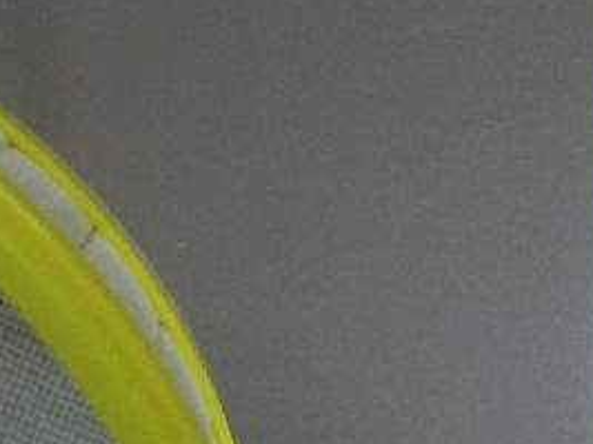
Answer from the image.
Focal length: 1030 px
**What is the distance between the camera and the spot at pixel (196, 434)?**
4.7 inches.

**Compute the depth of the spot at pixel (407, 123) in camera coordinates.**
11.1 inches.

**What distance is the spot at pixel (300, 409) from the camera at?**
11.1 inches.

